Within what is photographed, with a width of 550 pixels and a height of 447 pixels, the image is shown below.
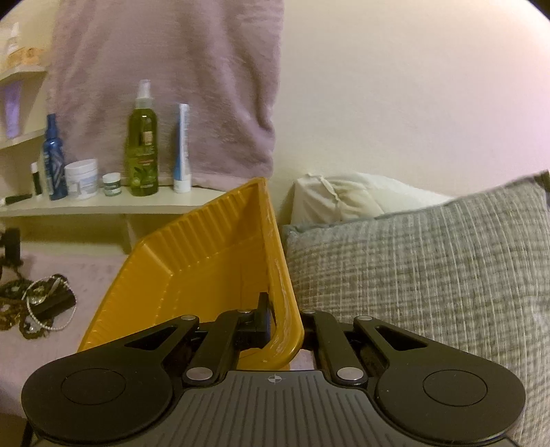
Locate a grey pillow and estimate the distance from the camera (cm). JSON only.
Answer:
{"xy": [430, 268], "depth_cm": 22.5}

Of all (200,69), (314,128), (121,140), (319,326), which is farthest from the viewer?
(314,128)

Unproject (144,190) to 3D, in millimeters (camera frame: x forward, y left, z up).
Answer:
(361, 203, 76)

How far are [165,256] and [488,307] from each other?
38.2cm

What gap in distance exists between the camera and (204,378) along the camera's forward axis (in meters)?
0.05

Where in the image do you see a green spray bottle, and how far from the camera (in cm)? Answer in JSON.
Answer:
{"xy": [143, 144], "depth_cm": 33.1}

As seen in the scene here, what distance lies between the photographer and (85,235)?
1.407ft

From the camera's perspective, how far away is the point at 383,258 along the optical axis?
0.863 feet

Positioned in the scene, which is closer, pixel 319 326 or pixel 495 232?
pixel 319 326

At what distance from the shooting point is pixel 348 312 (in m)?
0.26

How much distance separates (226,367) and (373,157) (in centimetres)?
51.1

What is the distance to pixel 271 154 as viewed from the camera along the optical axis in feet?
1.35

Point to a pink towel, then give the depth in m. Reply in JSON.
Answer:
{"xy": [172, 86], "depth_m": 0.329}

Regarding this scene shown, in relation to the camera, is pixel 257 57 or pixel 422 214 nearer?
pixel 422 214

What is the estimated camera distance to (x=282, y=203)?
0.50m

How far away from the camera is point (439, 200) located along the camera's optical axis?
402 mm

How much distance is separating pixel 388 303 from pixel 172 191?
0.35 m

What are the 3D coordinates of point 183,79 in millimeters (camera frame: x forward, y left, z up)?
(326, 142, 247)

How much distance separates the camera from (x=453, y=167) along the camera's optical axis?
0.51 m

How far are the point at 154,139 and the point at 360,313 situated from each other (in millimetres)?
367
